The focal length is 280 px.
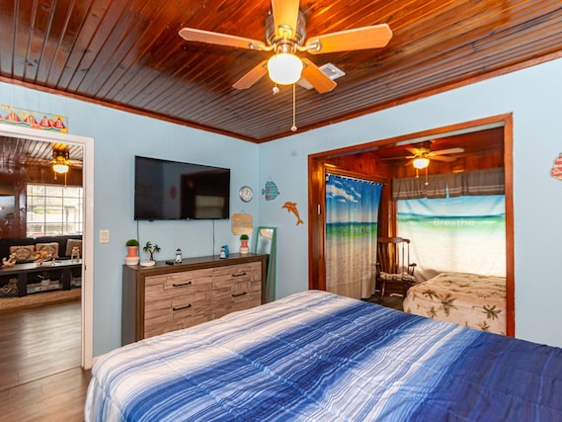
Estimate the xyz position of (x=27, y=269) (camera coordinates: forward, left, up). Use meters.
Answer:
(4.69, 4.13, -0.95)

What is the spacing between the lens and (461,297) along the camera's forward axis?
2867 millimetres

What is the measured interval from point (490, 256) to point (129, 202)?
15.1ft

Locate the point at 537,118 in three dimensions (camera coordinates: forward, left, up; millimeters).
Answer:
(1952, -1780, 643)

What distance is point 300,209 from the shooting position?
3.52 m

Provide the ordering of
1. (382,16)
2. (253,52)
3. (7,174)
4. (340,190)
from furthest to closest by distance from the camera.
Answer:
(7,174), (340,190), (253,52), (382,16)

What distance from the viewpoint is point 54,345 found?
3.04 m

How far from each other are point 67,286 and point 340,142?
208 inches

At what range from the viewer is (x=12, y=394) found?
7.16 feet

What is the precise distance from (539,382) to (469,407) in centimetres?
39

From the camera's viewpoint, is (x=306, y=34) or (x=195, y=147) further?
(x=195, y=147)

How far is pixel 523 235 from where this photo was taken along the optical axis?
2.00m

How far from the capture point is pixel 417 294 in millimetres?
3125

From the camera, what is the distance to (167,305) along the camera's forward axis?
107 inches

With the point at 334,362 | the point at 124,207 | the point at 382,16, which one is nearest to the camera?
the point at 334,362

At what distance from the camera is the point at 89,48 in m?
1.87

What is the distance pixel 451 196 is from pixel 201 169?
12.0 feet

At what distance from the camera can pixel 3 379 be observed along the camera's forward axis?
7.83 ft

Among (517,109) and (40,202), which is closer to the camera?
(517,109)

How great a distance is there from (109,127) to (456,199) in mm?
4594

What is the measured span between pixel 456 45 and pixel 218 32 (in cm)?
148

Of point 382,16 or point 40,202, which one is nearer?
point 382,16

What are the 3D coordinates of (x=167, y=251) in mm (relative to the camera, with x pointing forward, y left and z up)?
(3198, 1266, -453)
